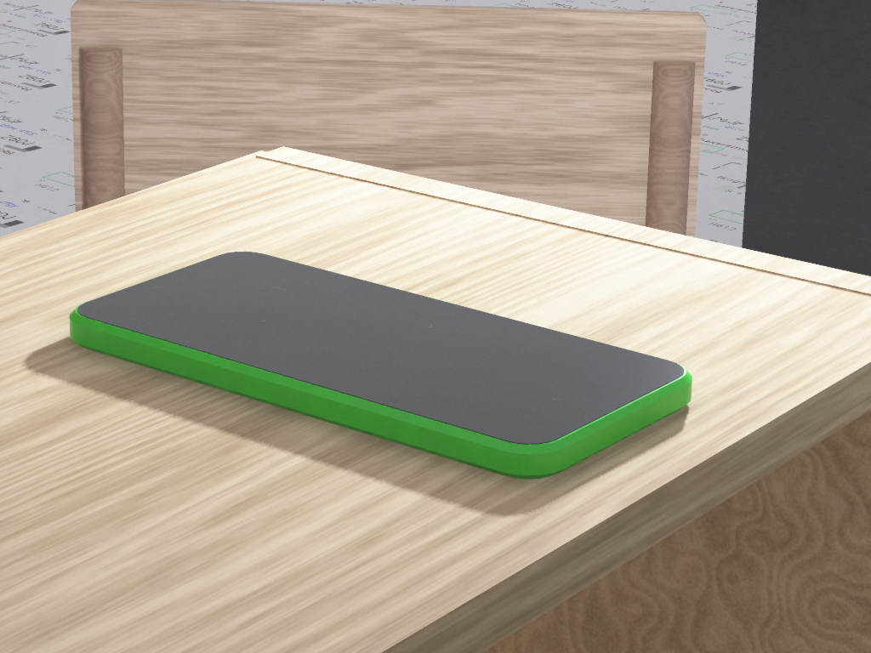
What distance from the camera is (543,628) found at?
0.811 meters

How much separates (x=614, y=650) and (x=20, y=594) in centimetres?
30.3

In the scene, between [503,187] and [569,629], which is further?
[503,187]

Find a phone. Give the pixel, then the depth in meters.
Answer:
[386,362], 0.635 meters

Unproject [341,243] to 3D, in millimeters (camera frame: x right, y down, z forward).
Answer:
(-26, -23, 748)

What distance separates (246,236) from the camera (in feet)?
2.467

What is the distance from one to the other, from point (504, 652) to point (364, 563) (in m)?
0.282

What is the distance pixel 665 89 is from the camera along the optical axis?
69.84 inches

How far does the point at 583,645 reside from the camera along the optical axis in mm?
804

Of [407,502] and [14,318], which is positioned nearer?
[407,502]

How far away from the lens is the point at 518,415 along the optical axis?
604mm

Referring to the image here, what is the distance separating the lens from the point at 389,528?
0.564 metres

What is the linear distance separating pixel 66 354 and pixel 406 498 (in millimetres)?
120

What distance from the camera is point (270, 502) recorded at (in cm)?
57.6

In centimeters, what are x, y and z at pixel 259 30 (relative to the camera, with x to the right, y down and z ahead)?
(-11.6, -19.6, 177.5)

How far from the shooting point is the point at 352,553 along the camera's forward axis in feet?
1.808

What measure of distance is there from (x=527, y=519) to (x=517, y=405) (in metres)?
0.046

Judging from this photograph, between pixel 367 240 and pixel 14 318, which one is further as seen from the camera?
pixel 367 240
